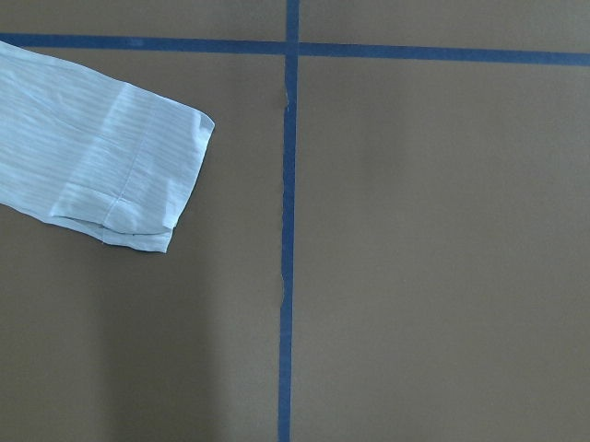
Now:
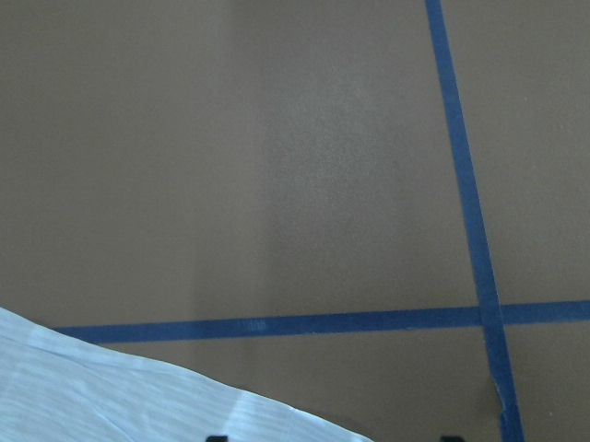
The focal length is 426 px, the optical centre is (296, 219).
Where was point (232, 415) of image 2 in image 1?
[119, 97]
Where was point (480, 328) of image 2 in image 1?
[283, 56]
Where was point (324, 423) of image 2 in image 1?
[178, 105]
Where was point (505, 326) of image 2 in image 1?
[299, 56]
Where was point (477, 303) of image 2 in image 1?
[284, 39]
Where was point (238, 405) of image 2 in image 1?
[123, 92]
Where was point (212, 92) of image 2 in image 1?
out of view
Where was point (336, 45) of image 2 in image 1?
out of view
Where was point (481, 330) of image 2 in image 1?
[283, 57]
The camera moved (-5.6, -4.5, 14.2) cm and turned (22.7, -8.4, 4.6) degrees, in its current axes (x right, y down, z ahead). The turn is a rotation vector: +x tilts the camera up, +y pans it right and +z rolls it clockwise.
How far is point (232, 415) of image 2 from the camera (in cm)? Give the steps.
Same point in image 1: (119, 97)
Lens distortion: small
Without the rotation = (119, 97) rotated by (-22.7, 8.4, -4.6) degrees = (191, 282)
Parallax in y = 282 - 415 = -133 px
Pixels from centre = 282 - 219 = 63 px
Depth = (focal length * move down - pixels from centre * move ahead) / parallax = (426 * (-4.5) - 63 * 14.2) / (-133) = (-1917 - 894.6) / (-133) = -2811.6 / (-133) = 21.1 cm
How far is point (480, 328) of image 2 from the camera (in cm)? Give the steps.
Same point in image 1: (283, 56)
Lens distortion: small
Without the rotation = (283, 56) rotated by (-22.7, 8.4, -4.6) degrees = (340, 231)
Parallax in x = 340 - 480 = -140 px
Pixels from centre = 340 - 296 = 44 px
Depth = (focal length * move right - pixels from centre * move ahead) / parallax = (426 * (-5.6) - 44 * 14.2) / (-140) = (-2385.6 - 624.8) / (-140) = -3010.4 / (-140) = 21.5 cm
